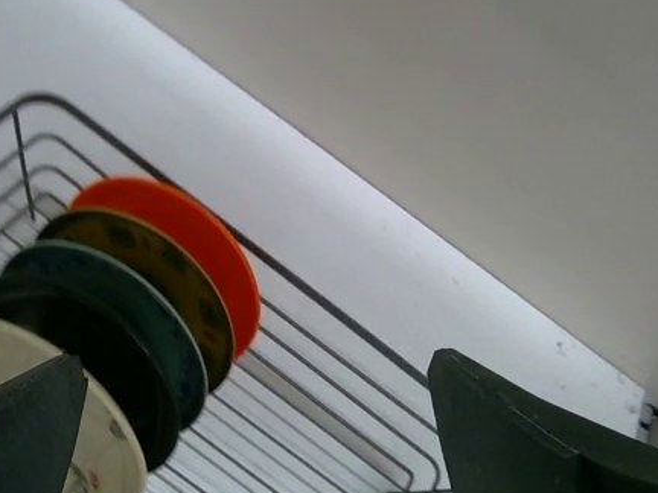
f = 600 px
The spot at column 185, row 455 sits 0.421 m from the camera.
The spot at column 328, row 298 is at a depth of 0.533 m.
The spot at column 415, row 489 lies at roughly 0.488 m from the camera.
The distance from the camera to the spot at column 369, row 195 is 0.605 m.
